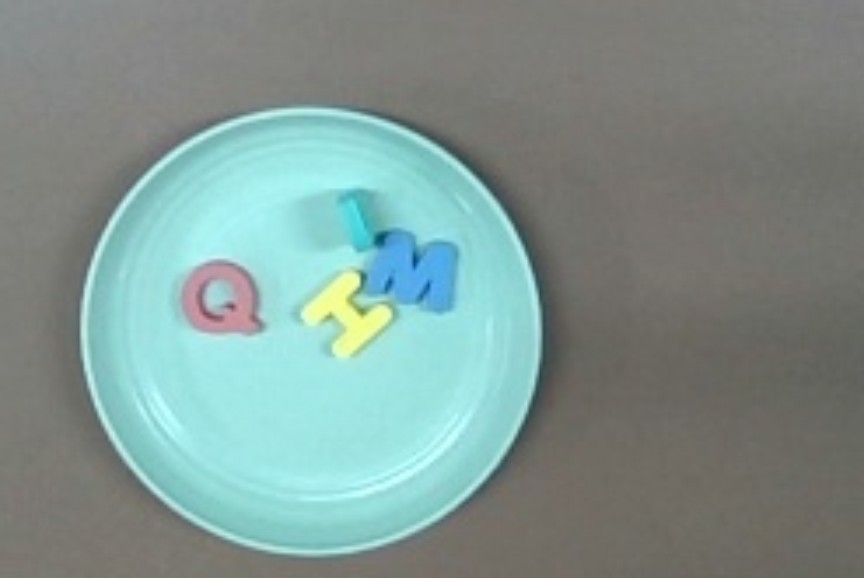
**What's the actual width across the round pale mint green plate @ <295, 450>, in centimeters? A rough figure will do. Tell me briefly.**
The round pale mint green plate @ <295, 450> is approximately 20 centimeters in width.

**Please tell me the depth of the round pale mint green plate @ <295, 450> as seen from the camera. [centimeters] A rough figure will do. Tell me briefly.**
The round pale mint green plate @ <295, 450> has a depth from the camera of 62 centimeters.

